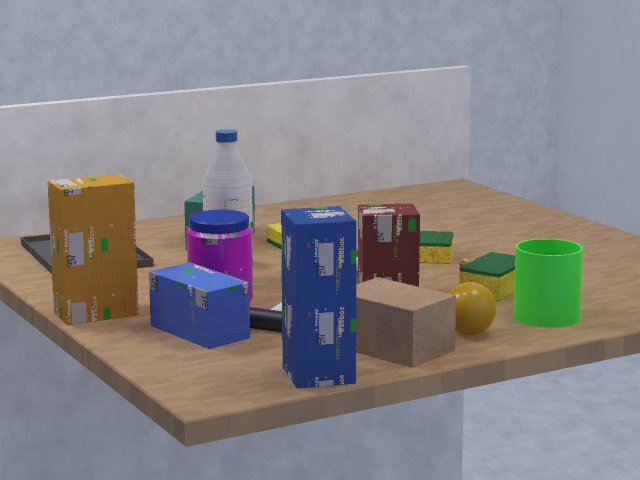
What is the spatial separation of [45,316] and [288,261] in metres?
0.434

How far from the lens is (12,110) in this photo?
2411 mm

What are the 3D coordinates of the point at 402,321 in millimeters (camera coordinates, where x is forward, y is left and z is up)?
(1842, -98, -97)

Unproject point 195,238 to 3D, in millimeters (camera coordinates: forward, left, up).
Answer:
(2055, 165, 2)

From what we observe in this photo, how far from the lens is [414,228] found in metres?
2.082

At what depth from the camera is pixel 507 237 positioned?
244.5 centimetres

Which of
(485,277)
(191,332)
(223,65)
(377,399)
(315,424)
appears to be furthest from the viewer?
(223,65)

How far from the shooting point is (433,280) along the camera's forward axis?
86.97 inches

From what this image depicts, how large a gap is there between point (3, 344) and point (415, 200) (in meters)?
0.743

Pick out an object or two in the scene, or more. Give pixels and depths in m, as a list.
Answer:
- sponge (491, 273): 2.104 m

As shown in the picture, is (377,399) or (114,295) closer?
(377,399)

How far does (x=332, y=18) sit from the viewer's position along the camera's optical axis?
583.4 centimetres

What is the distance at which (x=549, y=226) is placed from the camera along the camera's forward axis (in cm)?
251.3

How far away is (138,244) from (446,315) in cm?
68.8

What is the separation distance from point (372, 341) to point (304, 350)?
0.139 m

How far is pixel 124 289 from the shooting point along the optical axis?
2.033 metres

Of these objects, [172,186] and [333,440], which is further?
[333,440]

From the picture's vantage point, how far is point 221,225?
2043 mm
